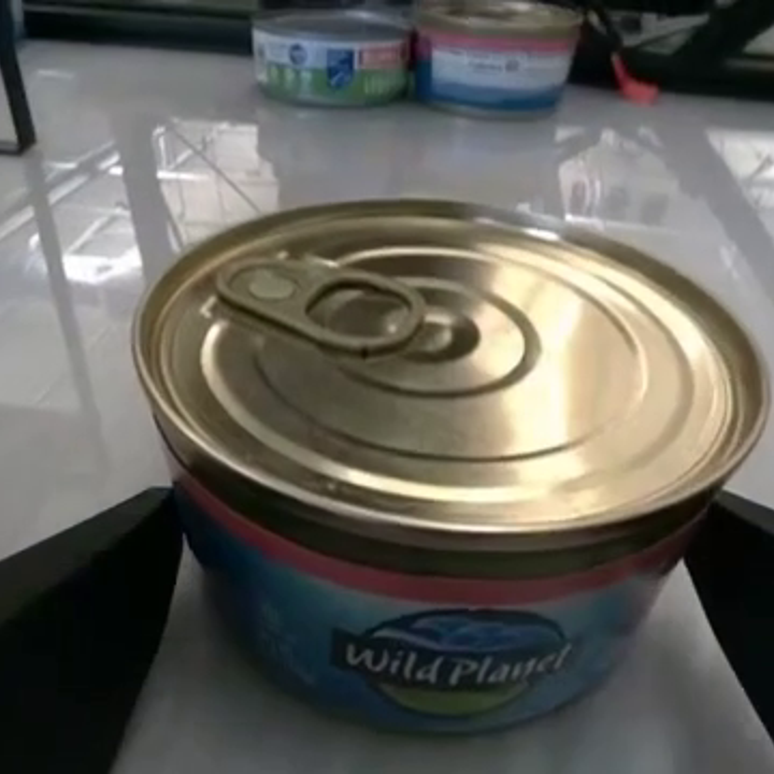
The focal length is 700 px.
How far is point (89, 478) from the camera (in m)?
0.133
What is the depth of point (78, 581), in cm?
7.7
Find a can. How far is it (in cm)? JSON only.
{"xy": [454, 431], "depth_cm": 8.1}
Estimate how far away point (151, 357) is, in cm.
8.9
